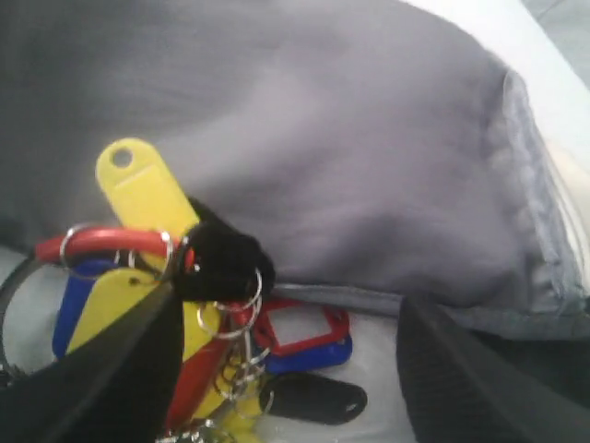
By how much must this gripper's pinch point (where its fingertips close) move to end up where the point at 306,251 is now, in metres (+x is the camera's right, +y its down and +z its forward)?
(0.005, -0.016, 0.025)

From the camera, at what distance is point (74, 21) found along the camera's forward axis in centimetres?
18.8

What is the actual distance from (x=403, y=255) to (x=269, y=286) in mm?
45

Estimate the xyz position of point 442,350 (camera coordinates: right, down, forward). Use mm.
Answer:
(30, 30, 91)

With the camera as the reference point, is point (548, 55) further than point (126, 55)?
Yes

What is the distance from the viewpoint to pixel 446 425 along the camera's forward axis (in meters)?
0.089

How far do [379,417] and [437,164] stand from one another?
0.113m

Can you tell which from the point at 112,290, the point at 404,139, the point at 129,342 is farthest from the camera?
the point at 404,139

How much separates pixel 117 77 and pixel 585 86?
41.3 centimetres

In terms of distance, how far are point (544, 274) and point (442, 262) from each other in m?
0.041

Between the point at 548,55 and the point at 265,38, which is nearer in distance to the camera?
the point at 265,38

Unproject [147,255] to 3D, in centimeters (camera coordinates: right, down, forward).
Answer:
(-4.3, 1.6, 13.5)

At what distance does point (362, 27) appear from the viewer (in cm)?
22.5

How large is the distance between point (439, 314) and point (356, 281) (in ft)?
0.148

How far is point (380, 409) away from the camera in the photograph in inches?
7.92

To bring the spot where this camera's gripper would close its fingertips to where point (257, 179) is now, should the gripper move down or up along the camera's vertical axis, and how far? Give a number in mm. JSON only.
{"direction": "up", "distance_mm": 39}

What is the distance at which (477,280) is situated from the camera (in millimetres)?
152

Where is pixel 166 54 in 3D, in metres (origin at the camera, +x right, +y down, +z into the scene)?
(-0.054, -0.062, 0.193)

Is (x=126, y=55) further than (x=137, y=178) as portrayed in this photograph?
Yes

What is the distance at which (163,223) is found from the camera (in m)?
0.138

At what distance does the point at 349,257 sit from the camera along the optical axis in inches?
5.79

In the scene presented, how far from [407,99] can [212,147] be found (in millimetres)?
86

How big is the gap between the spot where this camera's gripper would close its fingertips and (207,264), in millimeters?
29

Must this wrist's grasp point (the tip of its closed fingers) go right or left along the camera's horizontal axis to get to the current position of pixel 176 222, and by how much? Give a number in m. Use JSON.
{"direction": "left", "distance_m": 0.035}

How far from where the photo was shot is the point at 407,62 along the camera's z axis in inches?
8.19

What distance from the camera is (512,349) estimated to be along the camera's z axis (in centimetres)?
19.8

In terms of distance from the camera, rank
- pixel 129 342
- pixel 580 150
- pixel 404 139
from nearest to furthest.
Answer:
pixel 129 342 < pixel 404 139 < pixel 580 150
